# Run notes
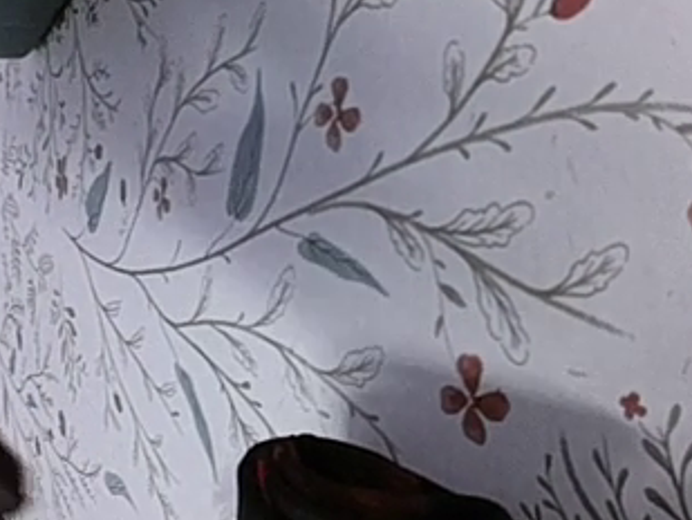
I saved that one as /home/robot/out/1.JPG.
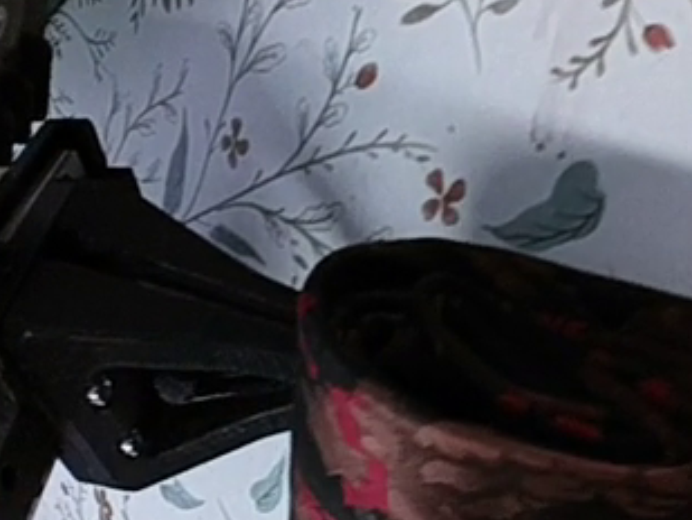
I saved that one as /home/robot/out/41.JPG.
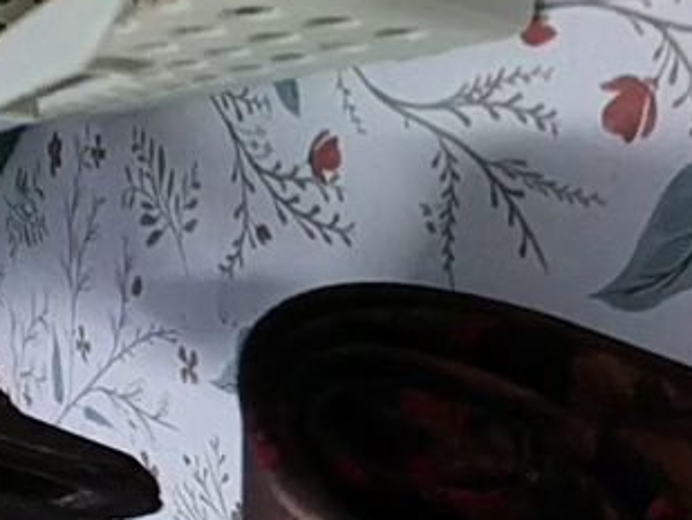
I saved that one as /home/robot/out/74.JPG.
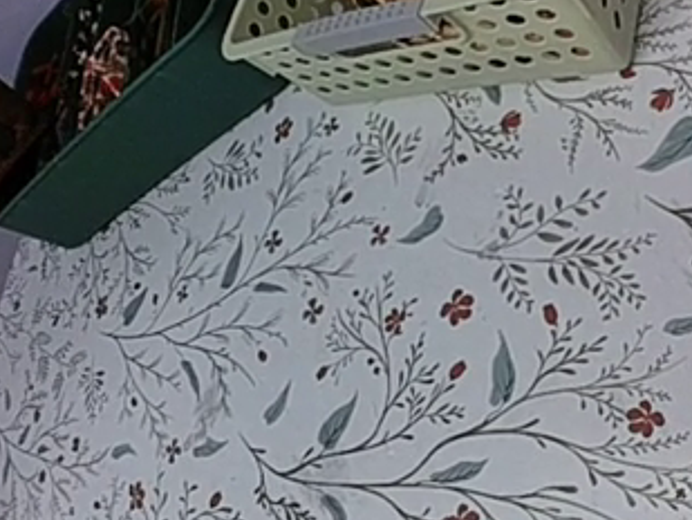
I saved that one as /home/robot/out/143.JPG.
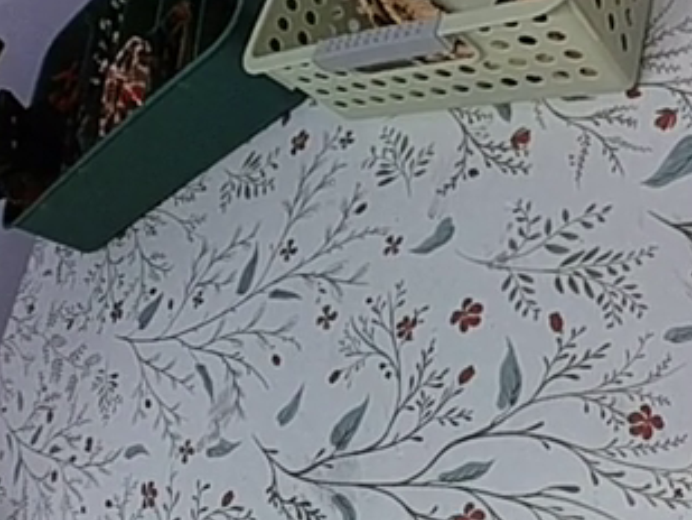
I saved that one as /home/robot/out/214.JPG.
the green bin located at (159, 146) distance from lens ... 53 cm.
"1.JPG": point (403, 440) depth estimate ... 14 cm.
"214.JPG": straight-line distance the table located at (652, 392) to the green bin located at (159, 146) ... 38 cm.
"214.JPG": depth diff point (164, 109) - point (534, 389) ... 18 cm.
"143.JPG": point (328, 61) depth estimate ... 39 cm.
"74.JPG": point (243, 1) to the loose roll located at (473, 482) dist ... 8 cm.
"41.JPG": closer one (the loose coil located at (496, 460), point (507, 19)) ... The loose coil located at (496, 460).
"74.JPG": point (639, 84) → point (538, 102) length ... 2 cm.
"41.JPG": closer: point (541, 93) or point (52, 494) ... Point (541, 93).
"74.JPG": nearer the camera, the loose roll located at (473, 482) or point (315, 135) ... The loose roll located at (473, 482).
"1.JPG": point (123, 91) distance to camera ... 25 cm.
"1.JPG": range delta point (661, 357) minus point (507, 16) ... -2 cm.
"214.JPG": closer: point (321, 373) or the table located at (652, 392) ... The table located at (652, 392).
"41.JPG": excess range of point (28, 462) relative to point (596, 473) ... 7 cm.
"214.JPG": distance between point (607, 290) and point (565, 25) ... 11 cm.
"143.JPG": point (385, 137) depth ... 41 cm.
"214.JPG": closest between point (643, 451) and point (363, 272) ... Point (643, 451).
